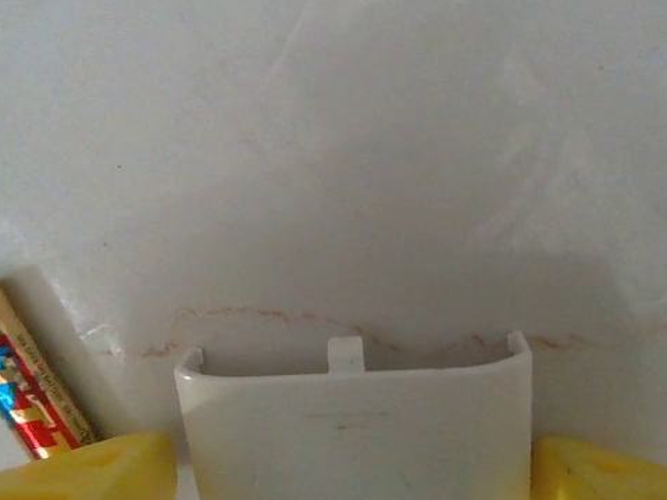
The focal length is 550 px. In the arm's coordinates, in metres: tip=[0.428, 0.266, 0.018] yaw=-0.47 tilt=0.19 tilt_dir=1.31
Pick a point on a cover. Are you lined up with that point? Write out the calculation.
Cover: at (356, 452)
Spot straight below the gripper: (353, 459)
Gap right in the picture ~ 0.001 m
Gap up in the picture ~ 0.012 m
Picture right, in the arm's axes = (cos(yaw), sin(yaw)) = (cos(-0.47), sin(-0.47)) = (0.892, -0.453)
Picture up, in the arm's axes = (-sin(yaw), cos(yaw)) = (0.453, 0.892)
Move = gap right * picture right + gap up * picture up = 0.001 * (0.892, -0.453) + 0.012 * (0.453, 0.892) = (0.006, 0.010) m
Goal = tip + move = (0.428, 0.266) + (0.006, 0.010) = (0.434, 0.276) m
Distance to move = sqrt(0.006**2 + 0.010**2) = 0.012 m
Lined up (within 0.02 m)? 0.012 < 0.02, so yes
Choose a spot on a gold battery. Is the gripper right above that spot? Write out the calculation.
Gold battery: at (13, 368)
Spot straight below the gripper: (353, 459)
Gap right in the picture ~ -0.055 m
Gap up in the picture ~ 0.018 m
Picture right, in the arm's axes = (cos(yaw), sin(yaw)) = (cos(-0.47), sin(-0.47)) = (0.892, -0.453)
Picture up, in the arm's axes = (-sin(yaw), cos(yaw)) = (0.453, 0.892)
Move = gap right * picture right + gap up * picture up = -0.055 * (0.892, -0.453) + 0.018 * (0.453, 0.892) = (-0.041, 0.041) m
Goal = tip + move = (0.428, 0.266) + (-0.041, 0.041) = (0.387, 0.307) m
Distance to move = sqrt((-0.041)**2 + 0.041**2) = 0.058 m
Lined up (within 0.02 m)? 0.058 >= 0.02, so no
